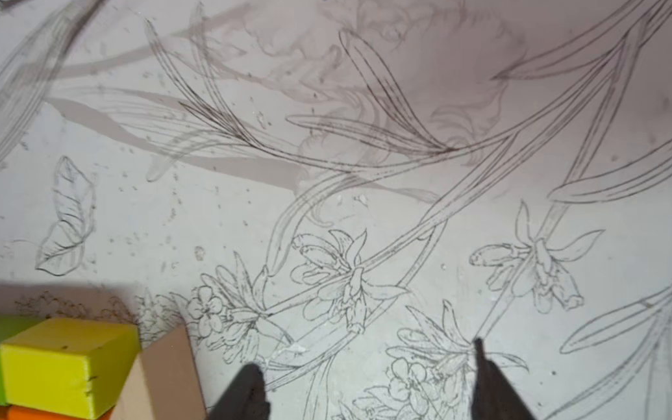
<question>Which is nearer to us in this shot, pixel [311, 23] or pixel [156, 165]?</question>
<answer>Between pixel [311, 23] and pixel [156, 165], the one closer to the camera is pixel [311, 23].</answer>
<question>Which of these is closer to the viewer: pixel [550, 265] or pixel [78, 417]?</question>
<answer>Looking at pixel [550, 265] and pixel [78, 417], what sits nearer the lens is pixel [550, 265].</answer>
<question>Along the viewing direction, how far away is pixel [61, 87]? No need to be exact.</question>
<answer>The estimated depth of pixel [61, 87] from the camera is 24 cm.</answer>
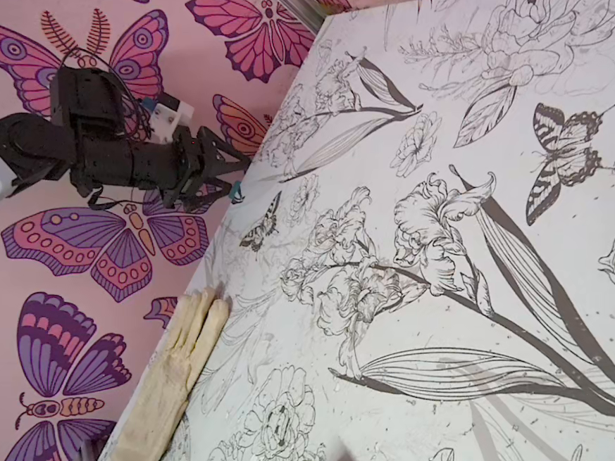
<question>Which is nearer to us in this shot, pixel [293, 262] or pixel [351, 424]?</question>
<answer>Between pixel [293, 262] and pixel [351, 424], the one closer to the camera is pixel [351, 424].</answer>
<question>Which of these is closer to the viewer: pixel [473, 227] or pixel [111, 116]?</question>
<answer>Looking at pixel [473, 227] and pixel [111, 116], what sits nearer the lens is pixel [473, 227].</answer>
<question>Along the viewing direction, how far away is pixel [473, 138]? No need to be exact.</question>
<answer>The estimated depth of pixel [473, 138] from the camera is 39 cm.</answer>
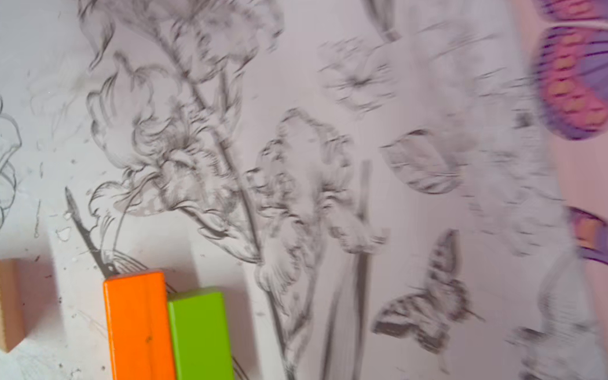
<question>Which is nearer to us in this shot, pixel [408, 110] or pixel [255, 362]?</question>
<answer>Between pixel [408, 110] and pixel [255, 362], the one closer to the camera is pixel [255, 362].</answer>
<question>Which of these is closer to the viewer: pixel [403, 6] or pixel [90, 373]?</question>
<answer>Looking at pixel [403, 6] and pixel [90, 373], what sits nearer the lens is pixel [90, 373].</answer>
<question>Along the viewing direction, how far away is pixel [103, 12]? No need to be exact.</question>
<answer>The estimated depth of pixel [103, 12] from the camera is 23 cm.</answer>
